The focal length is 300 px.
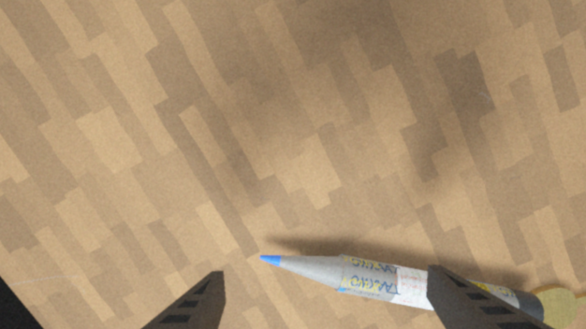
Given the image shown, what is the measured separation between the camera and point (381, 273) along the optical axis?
0.139 metres

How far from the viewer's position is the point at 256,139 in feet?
0.454

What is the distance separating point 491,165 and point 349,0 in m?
0.100

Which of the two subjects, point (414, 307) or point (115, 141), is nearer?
point (115, 141)

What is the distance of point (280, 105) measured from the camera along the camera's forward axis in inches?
5.32

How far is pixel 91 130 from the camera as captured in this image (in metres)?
0.137

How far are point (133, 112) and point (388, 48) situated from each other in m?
0.116

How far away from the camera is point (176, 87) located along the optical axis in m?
0.133

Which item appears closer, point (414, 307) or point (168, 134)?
point (168, 134)

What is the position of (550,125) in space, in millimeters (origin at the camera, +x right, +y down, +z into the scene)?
(118, -18, 138)

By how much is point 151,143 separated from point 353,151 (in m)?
0.093

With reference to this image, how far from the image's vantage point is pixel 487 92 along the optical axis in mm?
134

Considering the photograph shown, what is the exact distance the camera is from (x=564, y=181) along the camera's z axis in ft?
0.471

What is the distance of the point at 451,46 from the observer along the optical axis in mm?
130

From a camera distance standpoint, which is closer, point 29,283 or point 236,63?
point 236,63

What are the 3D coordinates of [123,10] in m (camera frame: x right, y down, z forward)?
(-0.071, -0.064, 0.126)

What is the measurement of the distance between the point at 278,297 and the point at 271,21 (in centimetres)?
13.3
